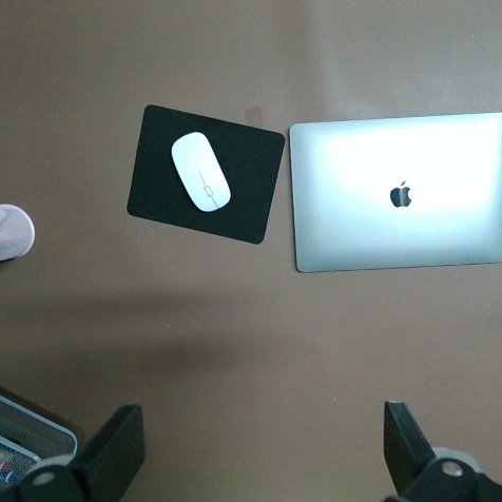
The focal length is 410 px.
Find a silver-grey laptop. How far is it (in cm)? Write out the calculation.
Location: (406, 192)
Edge pixels: (397, 119), (405, 266)
Size in pixels = sqrt((405 - 397)^2 + (266 - 119)^2) = 147 px
Actual size: about 20.9 cm
Depth = focal length * actual size / size in pixels = 410 * 20.9 / 147 = 58.3 cm
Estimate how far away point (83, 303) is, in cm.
62.4
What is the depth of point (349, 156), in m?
0.577
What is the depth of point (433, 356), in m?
0.616
